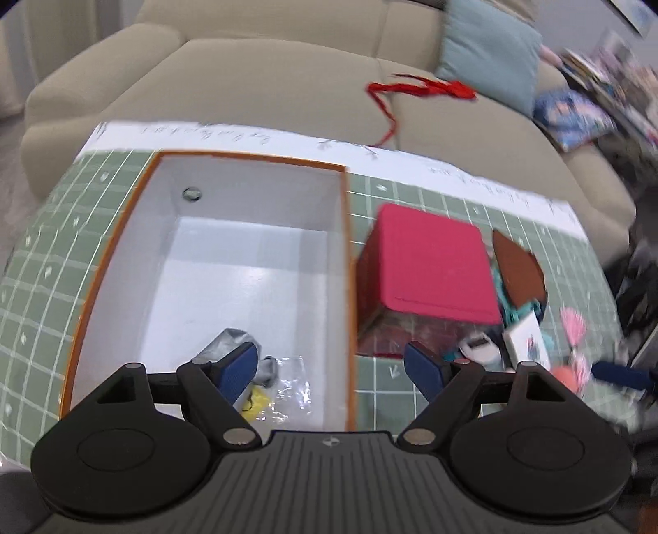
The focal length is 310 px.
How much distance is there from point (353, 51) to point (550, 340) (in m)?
1.09

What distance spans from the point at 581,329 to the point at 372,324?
1.490 feet

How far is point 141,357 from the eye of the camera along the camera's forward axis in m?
0.28

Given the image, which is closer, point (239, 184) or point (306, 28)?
point (239, 184)

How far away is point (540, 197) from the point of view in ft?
2.02

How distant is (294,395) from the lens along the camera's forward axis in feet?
0.97

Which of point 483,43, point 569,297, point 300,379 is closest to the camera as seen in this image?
point 300,379

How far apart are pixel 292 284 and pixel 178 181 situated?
18.5 cm

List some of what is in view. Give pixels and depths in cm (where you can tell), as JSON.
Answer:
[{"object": "red box", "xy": [427, 267], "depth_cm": 26.3}, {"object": "grey cloth", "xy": [228, 341]}]

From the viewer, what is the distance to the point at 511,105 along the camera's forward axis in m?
0.89

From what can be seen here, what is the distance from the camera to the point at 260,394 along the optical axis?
29.0 centimetres

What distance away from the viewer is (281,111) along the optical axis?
0.57m

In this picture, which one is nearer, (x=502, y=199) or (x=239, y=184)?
(x=239, y=184)

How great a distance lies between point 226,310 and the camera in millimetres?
328

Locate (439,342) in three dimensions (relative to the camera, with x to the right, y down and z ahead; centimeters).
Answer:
(11.5, 7.2, 30.4)

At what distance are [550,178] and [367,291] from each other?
799mm

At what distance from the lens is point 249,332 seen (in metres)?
0.32

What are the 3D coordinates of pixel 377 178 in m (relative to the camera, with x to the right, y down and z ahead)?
(0.080, -0.162, 0.498)
